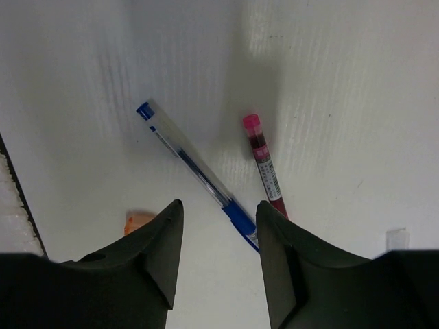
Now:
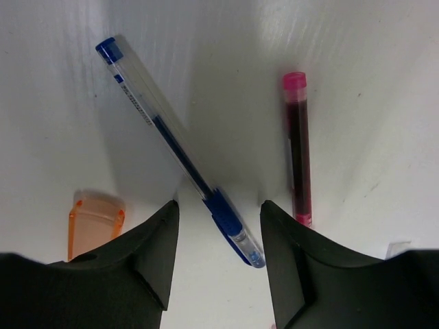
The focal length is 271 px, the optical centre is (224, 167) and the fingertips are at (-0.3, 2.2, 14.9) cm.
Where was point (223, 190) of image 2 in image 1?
[237, 199]
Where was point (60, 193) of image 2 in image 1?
[116, 213]
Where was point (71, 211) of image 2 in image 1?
[125, 226]
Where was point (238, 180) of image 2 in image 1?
[247, 190]
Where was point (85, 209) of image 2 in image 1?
[135, 223]
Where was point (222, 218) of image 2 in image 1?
[238, 221]
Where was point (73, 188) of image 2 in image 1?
[125, 208]
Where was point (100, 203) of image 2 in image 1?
[145, 218]
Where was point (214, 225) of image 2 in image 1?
[233, 227]
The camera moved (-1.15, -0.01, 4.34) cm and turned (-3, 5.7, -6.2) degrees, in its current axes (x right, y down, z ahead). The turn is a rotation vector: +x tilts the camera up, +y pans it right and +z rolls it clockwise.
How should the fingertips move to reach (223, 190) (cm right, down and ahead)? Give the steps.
Match in image 1: (237, 199)
Lens distortion: small
Without the rotation = (237, 199) rotated by (3, -5.7, 6.2) degrees = (207, 184)
Parallax in x = 207 − 223 = -16 px
Pixels from centre = 207 − 224 = -17 px
Depth = (focal length × move right − pixels from centre × move ahead) / parallax = (271 × (-1.15) − (-17) × 4.34) / (-16) = (-311.65 − (-73.78)) / (-16) = -237.87 / (-16) = 14.9 cm
Right of the camera = (x − centre x) × depth / focal length = (223 − 224) × 14.9 / 271 = -0.1 cm
Down from the camera = (y − centre y) × depth / focal length = (190 − 167) × 14.9 / 271 = 1.3 cm
From the fingertips = (right, down, depth) − fingertips = (-0.1, 1.3, 14.9) − (-0.3, 2.2, 14.9) = (0.2, -0.9, 0.0) cm
Between the fingers? maybe
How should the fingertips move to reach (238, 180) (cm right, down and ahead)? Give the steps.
Match in image 1: (247, 190)
Lens distortion: small
Without the rotation = (247, 190) rotated by (3, -5.7, 6.2) degrees = (218, 177)
Parallax in x = 218 − 238 = -20 px
Pixels from centre = 218 − 224 = -6 px
Depth = (focal length × move right − pixels from centre × move ahead) / parallax = (271 × (-1.15) − (-6) × 4.34) / (-20) = (-311.65 − (-26.04)) / (-20) = -285.61 / (-20) = 14.3 cm
Right of the camera = (x − centre x) × depth / focal length = (238 − 224) × 14.3 / 271 = 0.7 cm
Down from the camera = (y − centre y) × depth / focal length = (180 − 167) × 14.3 / 271 = 0.7 cm
From the fingertips = (right, down, depth) − fingertips = (0.7, 0.7, 14.3) − (-0.3, 2.2, 14.9) = (1.0, -1.5, -0.6) cm
Between the fingers? maybe
